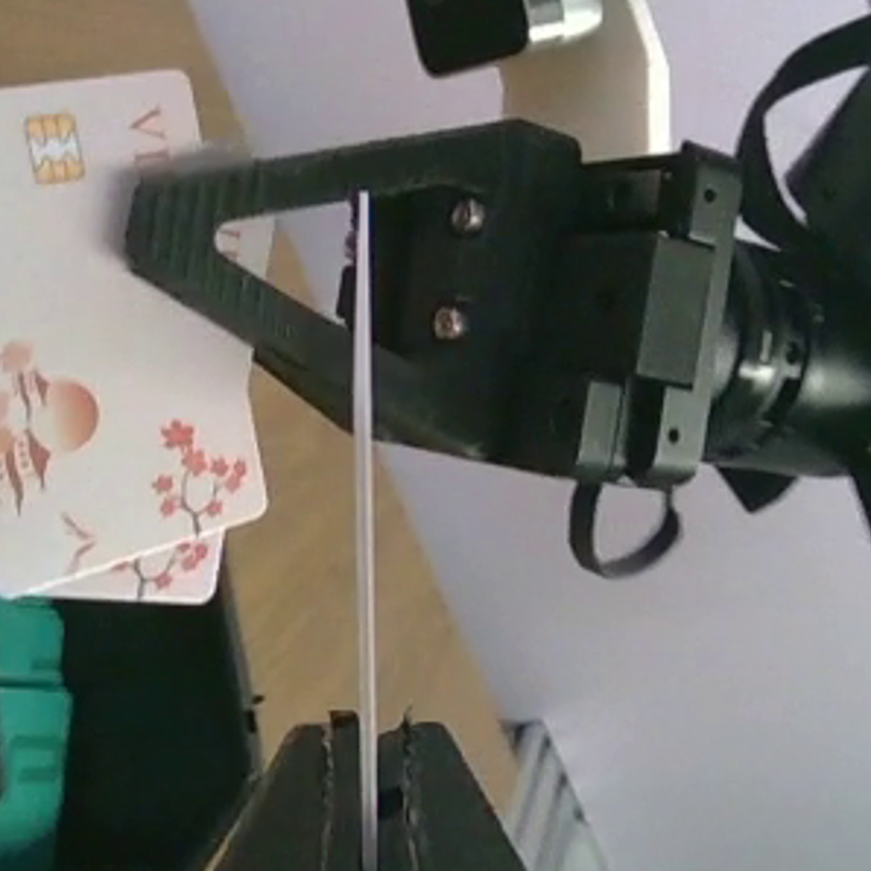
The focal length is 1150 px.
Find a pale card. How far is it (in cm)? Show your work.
Position in the image: (106, 431)
Edges: (33, 89), (139, 556)
Apparent span = √((139 − 33)² + (556 − 89)²) = 479 px
True span ≈ 8.5 cm
Depth = focal length × true span / apparent span = 1150 × 8.5 / 479 = 20.4 cm
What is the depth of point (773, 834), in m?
0.77
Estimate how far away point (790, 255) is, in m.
0.27
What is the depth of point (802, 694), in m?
0.74
